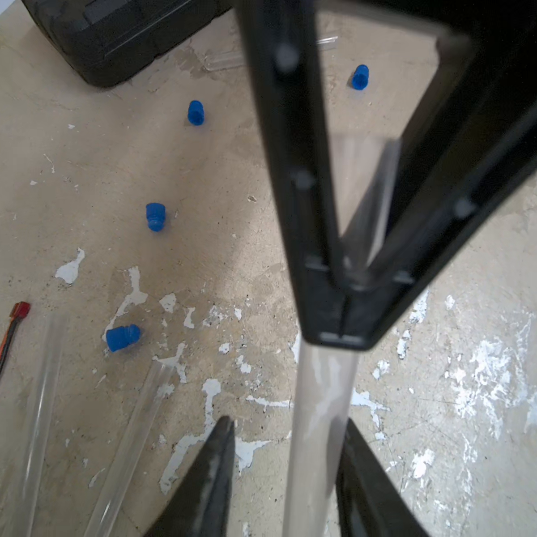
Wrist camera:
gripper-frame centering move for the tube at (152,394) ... Left by 96 millimetres, down by 91 millimetres
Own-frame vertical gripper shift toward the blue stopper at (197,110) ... Up
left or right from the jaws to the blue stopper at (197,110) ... Left
